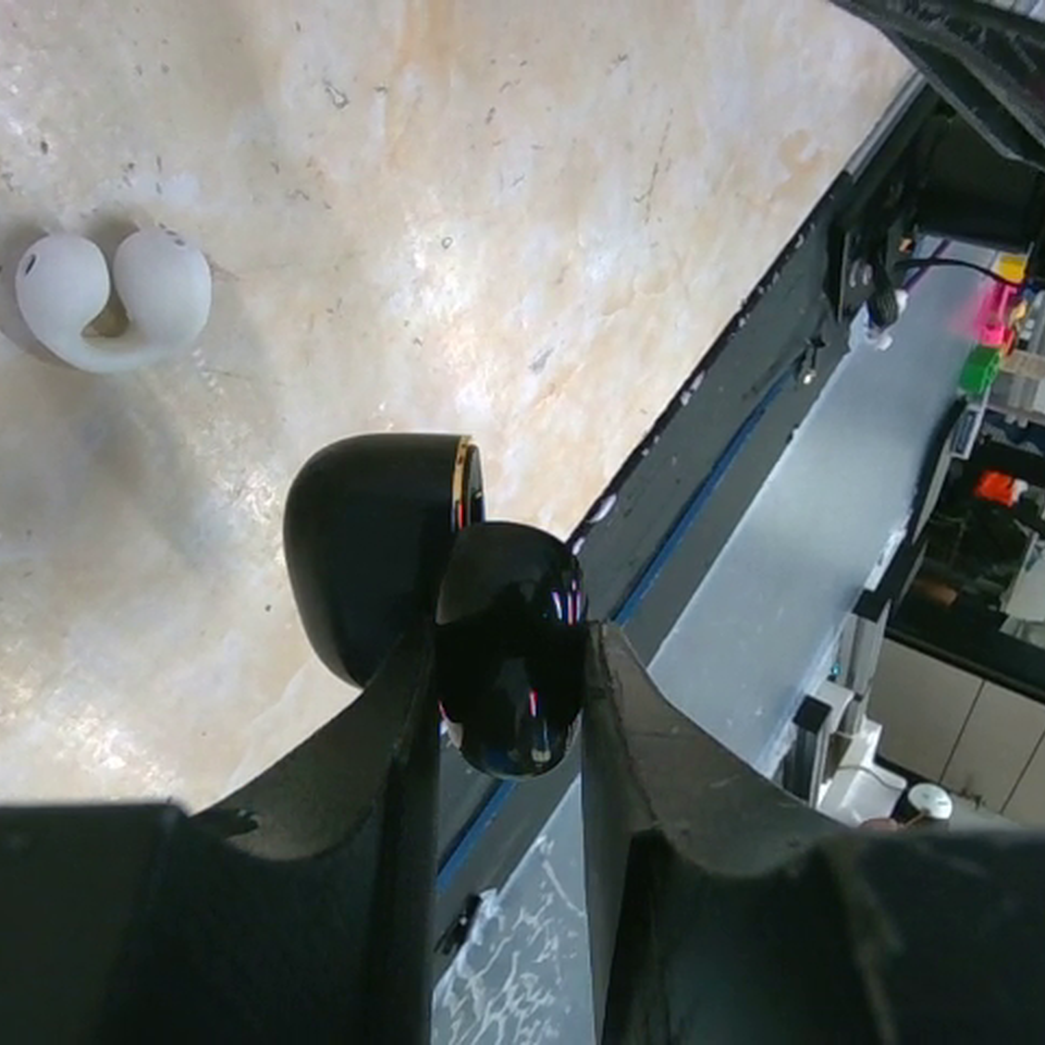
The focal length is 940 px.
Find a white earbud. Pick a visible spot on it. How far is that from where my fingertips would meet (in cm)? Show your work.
Where the fingertips would meet: at (518, 645), depth ≈ 14.9 cm
White earbud: at (160, 273), depth ≈ 13.9 cm
Forward = object depth - fingertip depth = 13.9 - 14.9 = -1.0 cm
Right of the fingertips ≈ -5.3 cm
Down from the fingertips ≈ -5.6 cm
Distance = √(forward² + right² + down²) = √((-1.0)² + (-5.3)² + (-5.6)²) = 7.8 cm
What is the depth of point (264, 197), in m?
0.16
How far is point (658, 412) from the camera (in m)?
0.34
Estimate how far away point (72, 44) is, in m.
0.13
